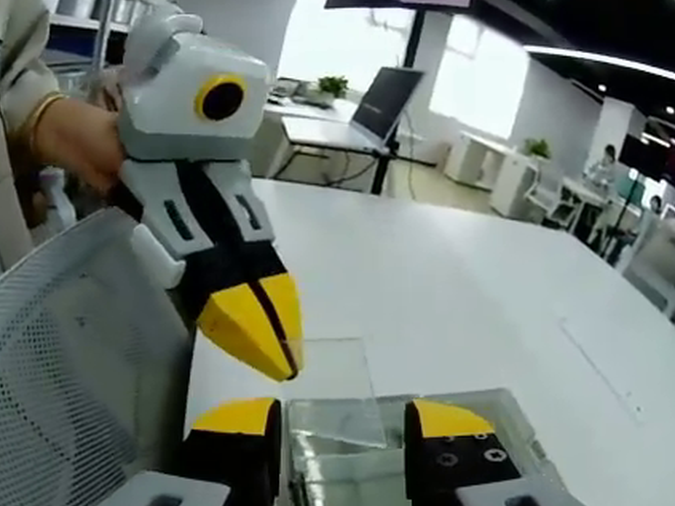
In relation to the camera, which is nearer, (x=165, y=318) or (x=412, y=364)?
(x=165, y=318)

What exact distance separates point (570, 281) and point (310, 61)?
4.465 meters

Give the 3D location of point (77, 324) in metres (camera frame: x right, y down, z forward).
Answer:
(-0.188, 0.052, 0.187)

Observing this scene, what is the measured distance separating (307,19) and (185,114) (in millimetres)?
4846

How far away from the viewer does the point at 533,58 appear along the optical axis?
4211 millimetres

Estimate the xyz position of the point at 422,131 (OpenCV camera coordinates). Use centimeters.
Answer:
(125.8, -181.5, 470.7)

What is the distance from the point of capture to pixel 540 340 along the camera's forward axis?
0.447m

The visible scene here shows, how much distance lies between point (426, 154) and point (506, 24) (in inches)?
103.03

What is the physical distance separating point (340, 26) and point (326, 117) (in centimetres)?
280.5

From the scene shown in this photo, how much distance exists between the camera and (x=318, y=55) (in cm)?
407.2

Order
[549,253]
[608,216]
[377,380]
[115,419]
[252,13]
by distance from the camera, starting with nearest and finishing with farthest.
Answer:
1. [115,419]
2. [377,380]
3. [549,253]
4. [608,216]
5. [252,13]

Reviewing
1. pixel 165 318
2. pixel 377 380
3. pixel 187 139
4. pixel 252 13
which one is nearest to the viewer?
pixel 187 139

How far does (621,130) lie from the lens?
3.671 metres

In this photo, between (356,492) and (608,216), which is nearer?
(356,492)

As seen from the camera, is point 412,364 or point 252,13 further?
point 252,13

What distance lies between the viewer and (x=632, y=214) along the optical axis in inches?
107.82

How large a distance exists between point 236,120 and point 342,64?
4741 mm

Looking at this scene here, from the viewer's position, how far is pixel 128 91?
132mm

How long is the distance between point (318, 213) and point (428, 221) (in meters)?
0.277

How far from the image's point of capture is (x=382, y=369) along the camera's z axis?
1.143 feet

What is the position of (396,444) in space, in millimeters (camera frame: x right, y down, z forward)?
(52, 172, 265)

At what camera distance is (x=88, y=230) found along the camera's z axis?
0.684 ft

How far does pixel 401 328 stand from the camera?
16.48 inches
